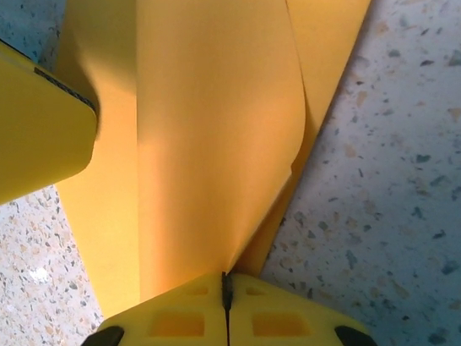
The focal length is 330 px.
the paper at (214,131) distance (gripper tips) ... 4.5 centimetres
